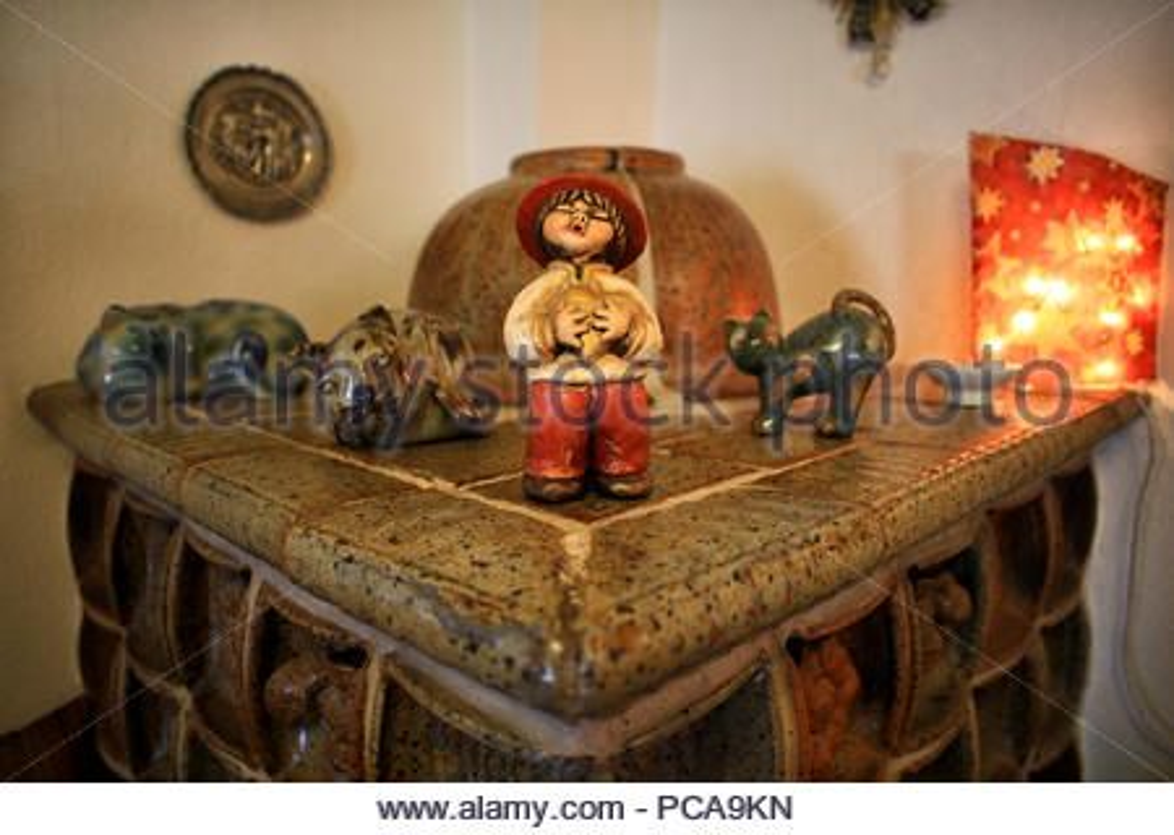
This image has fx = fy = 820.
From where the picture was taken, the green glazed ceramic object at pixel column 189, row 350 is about 88.0 cm away.
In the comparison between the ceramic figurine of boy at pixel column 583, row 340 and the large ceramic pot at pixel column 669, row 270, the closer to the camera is the ceramic figurine of boy.
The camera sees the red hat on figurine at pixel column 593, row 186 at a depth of 56.6 cm.
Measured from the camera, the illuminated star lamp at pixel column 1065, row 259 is 100.0 cm away.
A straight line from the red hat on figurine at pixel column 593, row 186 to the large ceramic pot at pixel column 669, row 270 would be 33.5 cm long.
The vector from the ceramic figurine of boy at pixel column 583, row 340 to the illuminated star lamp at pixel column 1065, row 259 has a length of 76.1 cm.
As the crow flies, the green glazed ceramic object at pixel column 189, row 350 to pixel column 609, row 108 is 77.5 cm.
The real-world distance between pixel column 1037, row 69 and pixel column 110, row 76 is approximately 111.3 cm.
